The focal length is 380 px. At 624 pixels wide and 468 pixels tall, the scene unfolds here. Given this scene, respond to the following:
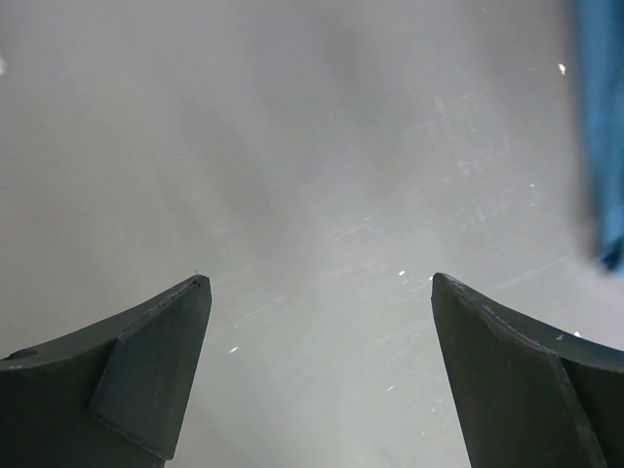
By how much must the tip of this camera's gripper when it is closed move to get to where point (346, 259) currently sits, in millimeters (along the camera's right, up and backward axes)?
(19, 2, -106)

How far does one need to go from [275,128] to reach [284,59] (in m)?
0.039

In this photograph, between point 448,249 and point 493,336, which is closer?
point 493,336

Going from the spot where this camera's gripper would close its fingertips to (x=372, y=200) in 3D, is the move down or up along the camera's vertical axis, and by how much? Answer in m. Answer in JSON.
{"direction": "up", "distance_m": 0.041}

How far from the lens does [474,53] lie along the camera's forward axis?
220mm

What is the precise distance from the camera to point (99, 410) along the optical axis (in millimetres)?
76

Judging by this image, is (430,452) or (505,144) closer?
(505,144)

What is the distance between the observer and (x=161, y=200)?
0.240 m

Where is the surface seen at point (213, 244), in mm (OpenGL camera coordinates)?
(-68, -6, -249)

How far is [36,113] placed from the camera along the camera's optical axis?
0.223m

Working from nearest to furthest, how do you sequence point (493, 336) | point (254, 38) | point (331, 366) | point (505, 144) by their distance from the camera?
point (493, 336) < point (254, 38) < point (505, 144) < point (331, 366)

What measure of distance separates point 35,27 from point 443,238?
27.1 centimetres

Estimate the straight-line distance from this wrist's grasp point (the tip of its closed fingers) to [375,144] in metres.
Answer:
0.118

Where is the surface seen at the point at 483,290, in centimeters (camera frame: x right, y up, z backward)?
(11.6, -3.9, -26.4)

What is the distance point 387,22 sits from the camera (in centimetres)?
21.4

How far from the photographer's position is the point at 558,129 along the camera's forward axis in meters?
0.233

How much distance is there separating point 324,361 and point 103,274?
16.4cm

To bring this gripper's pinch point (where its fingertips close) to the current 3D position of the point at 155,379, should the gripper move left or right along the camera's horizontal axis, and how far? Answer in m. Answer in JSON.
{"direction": "left", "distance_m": 0.044}

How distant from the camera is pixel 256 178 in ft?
0.781

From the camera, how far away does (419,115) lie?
0.752 feet

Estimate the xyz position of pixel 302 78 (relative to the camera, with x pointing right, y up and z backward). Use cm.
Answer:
(-0.8, 9.1, -22.2)

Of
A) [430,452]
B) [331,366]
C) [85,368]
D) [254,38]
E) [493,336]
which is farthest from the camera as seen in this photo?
[430,452]

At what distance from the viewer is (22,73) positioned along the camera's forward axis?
8.54 inches

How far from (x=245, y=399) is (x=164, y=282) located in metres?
0.108

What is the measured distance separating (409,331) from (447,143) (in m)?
0.131

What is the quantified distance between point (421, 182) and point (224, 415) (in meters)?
0.224

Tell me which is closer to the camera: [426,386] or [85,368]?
[85,368]
